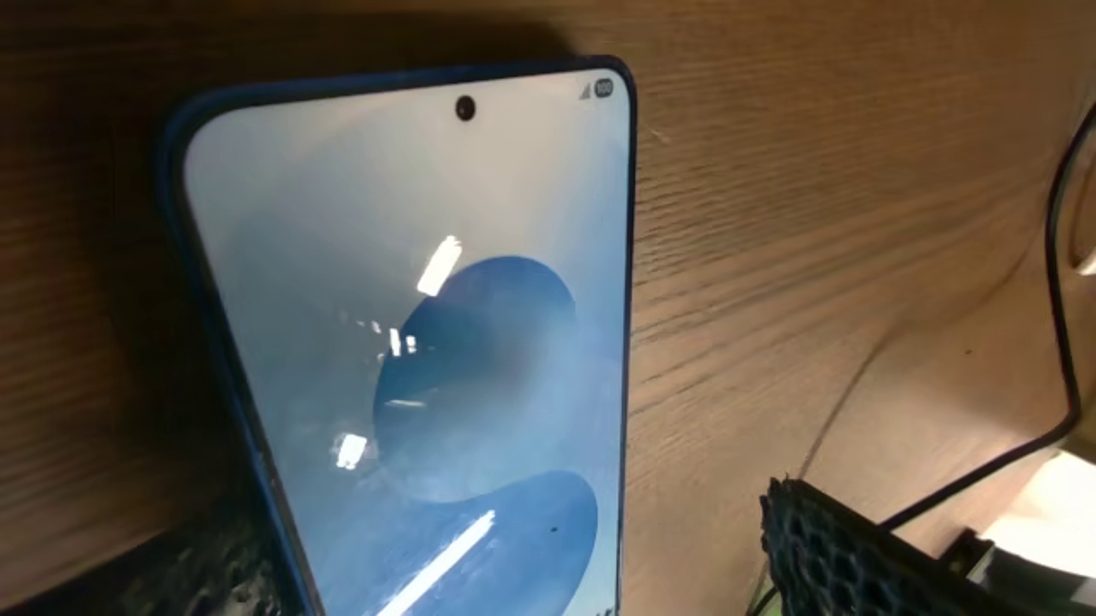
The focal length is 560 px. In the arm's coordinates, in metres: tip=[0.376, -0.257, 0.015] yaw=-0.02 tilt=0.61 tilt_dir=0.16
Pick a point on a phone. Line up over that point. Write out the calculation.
Phone: pixel (420, 445)
Going straight down, the gripper lands at: (497, 460)
Gap right in the image ~ -0.015 m
Gap up in the image ~ 0.010 m
Image right, in the arm's axes = (cos(yaw), sin(yaw)) = (cos(-0.02), sin(-0.02)) = (1.000, -0.020)
Image up, in the arm's axes = (-sin(yaw), cos(yaw)) = (0.020, 1.000)
Move = gap right * image right + gap up * image up = -0.015 * (1.000, -0.020) + 0.010 * (0.020, 1.000) = (-0.015, 0.010) m
Goal = tip + move = (0.376, -0.257) + (-0.015, 0.010) = (0.361, -0.247) m
Distance to move = sqrt((-0.015)**2 + 0.010**2) = 0.018 m
Lined up before moving (within 0.02 m)? 0.018 < 0.02, so yes
